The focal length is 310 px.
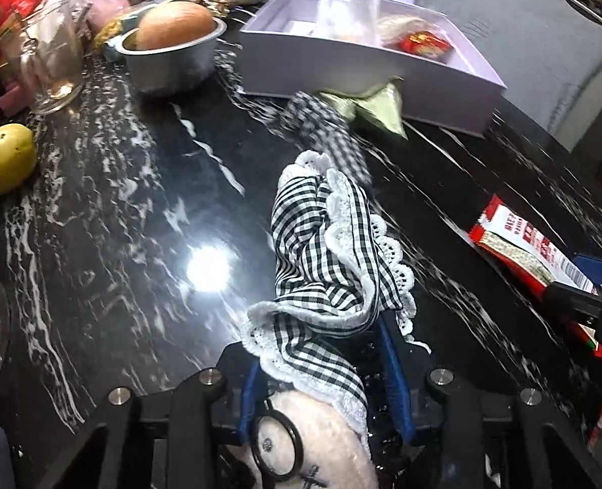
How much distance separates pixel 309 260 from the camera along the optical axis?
0.332 feet

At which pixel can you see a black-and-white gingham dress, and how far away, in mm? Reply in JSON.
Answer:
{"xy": [324, 280], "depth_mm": 98}

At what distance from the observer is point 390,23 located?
29.3 centimetres

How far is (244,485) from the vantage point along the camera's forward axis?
98 millimetres

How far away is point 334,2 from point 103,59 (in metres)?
0.295

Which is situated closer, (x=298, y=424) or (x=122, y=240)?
(x=298, y=424)

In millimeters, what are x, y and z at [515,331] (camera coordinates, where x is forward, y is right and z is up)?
(143, 123, -52)

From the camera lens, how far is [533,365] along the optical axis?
0.431 feet

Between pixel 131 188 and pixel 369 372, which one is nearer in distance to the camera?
pixel 369 372

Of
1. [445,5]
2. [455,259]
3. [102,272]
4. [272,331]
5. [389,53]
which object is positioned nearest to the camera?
[272,331]

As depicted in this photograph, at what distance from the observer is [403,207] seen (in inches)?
7.24

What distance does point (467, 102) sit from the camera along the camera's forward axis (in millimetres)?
211

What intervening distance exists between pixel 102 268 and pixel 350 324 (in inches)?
5.46

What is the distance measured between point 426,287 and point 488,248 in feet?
0.163

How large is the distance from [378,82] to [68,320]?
26.3 centimetres

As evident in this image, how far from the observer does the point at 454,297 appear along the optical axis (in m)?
0.153

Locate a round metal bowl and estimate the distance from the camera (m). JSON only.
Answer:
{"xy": [170, 61], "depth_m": 0.192}

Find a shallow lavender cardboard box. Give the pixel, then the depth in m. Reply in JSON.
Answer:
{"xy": [364, 63], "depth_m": 0.201}

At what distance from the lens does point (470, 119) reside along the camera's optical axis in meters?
0.224

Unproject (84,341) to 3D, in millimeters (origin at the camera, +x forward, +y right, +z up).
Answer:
(125, -112, -50)
